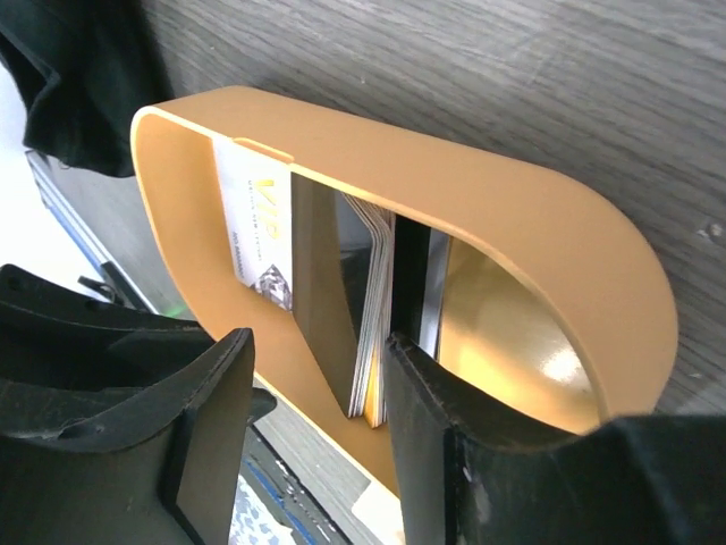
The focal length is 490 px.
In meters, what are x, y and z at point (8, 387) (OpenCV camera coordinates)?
(-0.131, 0.043, 0.170)

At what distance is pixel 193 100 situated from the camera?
155 mm

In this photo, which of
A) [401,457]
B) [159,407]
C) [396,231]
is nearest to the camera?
[159,407]

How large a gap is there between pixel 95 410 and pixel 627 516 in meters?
0.189

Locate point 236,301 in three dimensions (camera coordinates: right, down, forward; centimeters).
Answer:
(-5.5, 1.2, 20.9)

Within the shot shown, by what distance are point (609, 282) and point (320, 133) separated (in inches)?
3.07

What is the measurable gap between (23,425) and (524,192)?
0.596 feet

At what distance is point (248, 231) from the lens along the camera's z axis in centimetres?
19.1

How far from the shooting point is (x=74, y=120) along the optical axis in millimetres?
227

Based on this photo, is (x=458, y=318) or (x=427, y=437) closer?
(x=427, y=437)

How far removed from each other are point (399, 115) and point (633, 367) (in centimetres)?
8.7

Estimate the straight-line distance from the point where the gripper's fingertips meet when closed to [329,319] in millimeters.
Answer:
27

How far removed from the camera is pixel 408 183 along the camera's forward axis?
106mm

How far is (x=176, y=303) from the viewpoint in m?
0.385

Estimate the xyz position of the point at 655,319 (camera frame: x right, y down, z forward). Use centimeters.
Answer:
(5.8, 0.9, 10.3)

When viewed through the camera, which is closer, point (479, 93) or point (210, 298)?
point (479, 93)

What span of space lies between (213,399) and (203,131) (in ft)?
0.248

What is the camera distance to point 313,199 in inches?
5.98

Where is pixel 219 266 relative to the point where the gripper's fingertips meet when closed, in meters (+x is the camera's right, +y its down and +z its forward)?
(-0.048, -0.023, 0.060)

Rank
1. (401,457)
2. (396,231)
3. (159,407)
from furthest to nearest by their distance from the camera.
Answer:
1. (396,231)
2. (401,457)
3. (159,407)

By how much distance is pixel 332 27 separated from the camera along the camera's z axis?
0.145m

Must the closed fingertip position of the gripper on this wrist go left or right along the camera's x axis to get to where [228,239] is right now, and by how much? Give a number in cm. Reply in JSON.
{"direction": "left", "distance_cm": 4.3}

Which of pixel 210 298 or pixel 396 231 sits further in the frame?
pixel 210 298

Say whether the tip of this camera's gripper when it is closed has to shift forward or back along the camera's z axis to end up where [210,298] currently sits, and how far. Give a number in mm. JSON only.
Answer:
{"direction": "forward", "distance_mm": 57}

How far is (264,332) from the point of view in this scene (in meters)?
0.203

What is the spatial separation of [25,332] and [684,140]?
0.233 m

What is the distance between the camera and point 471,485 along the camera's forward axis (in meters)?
0.064
